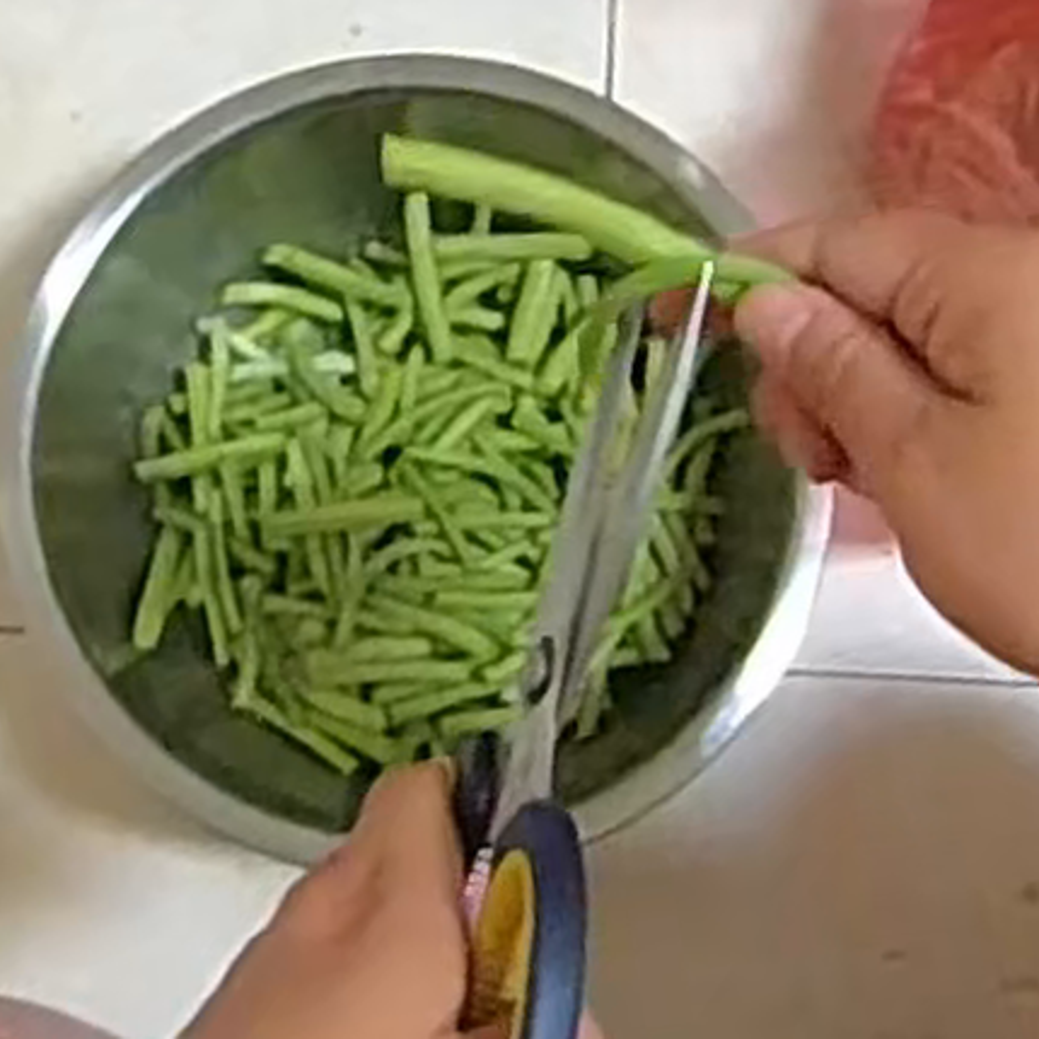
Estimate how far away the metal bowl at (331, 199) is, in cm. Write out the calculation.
Edges: (0, 494), (826, 494)
Real size ≈ 30.0 cm
Size in the image = 826 - 0 = 826 px
Focal length ≈ 1820 px
Distance = focal length * real size / size in the image = 1820 * 30.0 / 826 = 66.1 cm
